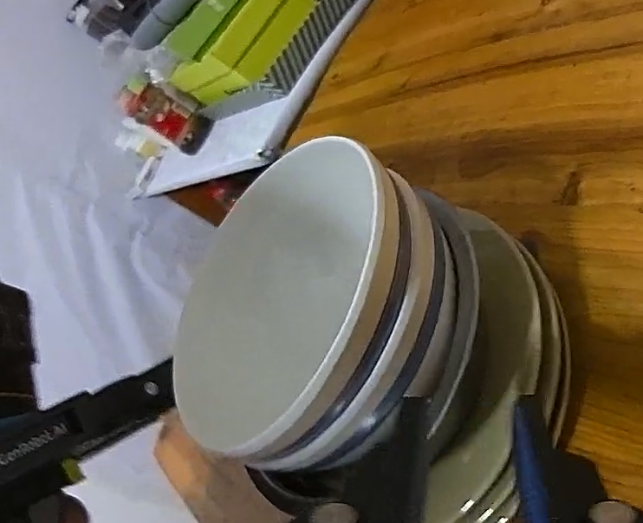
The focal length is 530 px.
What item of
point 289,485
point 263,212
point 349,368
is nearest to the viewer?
point 349,368

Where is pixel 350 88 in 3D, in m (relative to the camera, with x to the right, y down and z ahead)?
(0.021, -0.156, 0.469)

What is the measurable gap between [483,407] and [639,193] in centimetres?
10.9

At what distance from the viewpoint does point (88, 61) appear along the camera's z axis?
43.15 inches

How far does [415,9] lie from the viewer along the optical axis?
17.91 inches

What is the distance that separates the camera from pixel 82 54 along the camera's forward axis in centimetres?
108.7

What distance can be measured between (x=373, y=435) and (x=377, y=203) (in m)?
0.07

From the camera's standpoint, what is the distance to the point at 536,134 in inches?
9.90

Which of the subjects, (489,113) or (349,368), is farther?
(489,113)

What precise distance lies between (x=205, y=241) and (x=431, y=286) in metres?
1.21

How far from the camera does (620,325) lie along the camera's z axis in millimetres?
169

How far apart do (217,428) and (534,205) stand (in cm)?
16.8

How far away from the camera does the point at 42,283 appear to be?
43.91 inches

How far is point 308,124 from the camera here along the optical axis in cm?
50.1

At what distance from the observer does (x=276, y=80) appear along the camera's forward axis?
1.965ft

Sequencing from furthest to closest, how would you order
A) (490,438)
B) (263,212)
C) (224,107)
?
(224,107) → (263,212) → (490,438)

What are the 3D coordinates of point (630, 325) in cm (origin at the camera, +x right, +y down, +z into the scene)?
(10.9, 2.3, 16.7)

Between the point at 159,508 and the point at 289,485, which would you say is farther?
the point at 159,508

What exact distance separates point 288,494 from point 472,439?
0.227 feet

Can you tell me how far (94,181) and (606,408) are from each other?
1.20 m

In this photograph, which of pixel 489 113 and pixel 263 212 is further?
pixel 489 113

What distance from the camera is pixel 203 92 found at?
78.4 centimetres

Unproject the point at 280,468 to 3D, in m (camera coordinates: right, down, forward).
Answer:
(-0.015, 0.061, 0.151)
